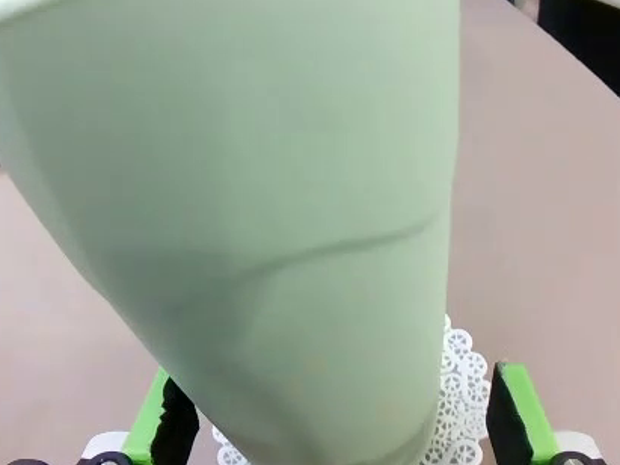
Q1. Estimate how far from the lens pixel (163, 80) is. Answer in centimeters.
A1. ~6 cm

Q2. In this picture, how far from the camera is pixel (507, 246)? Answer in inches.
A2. ~8 in

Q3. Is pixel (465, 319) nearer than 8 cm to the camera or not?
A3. No

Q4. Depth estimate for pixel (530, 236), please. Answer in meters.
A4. ~0.22 m

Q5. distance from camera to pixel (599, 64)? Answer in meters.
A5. ~0.53 m

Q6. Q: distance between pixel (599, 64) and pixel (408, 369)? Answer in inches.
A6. ~22 in

